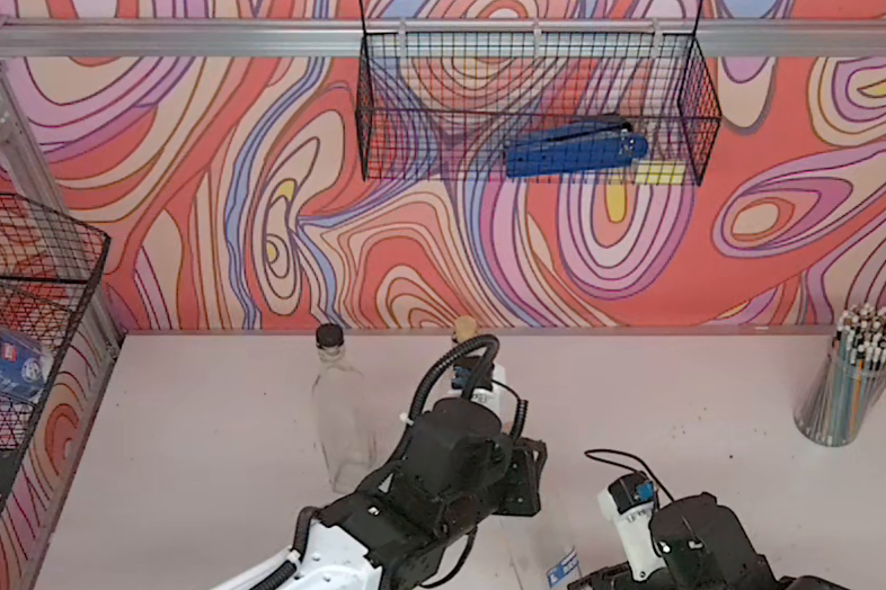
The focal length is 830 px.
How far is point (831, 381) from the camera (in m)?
1.032
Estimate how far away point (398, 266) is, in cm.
116.9
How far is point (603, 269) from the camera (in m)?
1.193
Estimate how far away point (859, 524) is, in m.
1.029
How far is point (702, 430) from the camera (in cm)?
112.2
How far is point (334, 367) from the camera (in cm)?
89.6
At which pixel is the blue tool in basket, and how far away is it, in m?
(577, 148), 0.829 m
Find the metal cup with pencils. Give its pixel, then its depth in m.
(869, 338), 0.968 m
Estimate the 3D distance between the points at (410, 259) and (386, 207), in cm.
9.2
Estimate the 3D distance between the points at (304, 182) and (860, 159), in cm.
71.1
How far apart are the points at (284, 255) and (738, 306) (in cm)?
67.2
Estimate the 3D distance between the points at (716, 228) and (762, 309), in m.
0.179
